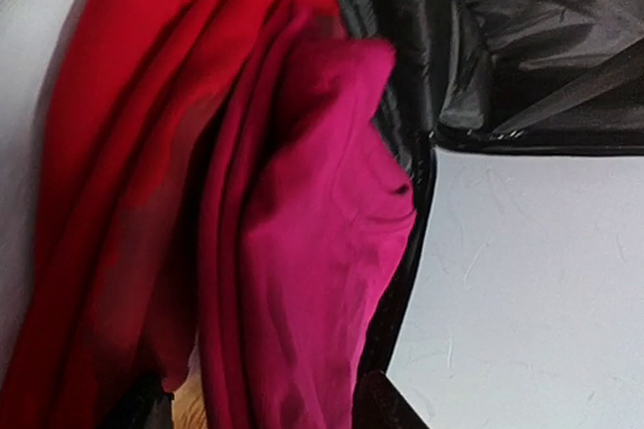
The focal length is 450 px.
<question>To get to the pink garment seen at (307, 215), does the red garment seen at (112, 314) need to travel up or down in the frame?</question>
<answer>up</answer>
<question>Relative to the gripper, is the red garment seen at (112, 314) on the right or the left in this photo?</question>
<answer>left</answer>
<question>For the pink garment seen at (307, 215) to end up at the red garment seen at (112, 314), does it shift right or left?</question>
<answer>left</answer>
